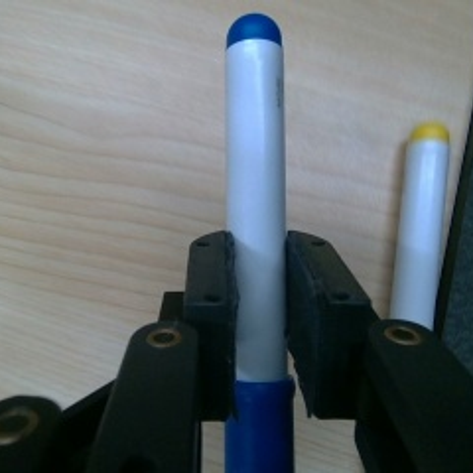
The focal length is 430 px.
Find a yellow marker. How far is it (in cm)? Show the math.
Location: (420, 227)
Endpoints: (398, 222), (441, 226)
Span in the image = √((441 − 398)² + (226 − 222)²) = 43 px
Real span ≈ 1.5 cm
Depth = focal length × real span ÷ span in the image = 430 × 1.5 ÷ 43 = 15.0 cm
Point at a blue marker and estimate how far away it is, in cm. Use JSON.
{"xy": [255, 178], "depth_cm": 10.0}
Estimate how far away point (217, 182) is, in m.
0.173
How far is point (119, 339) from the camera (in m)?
0.164
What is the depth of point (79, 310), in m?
0.166
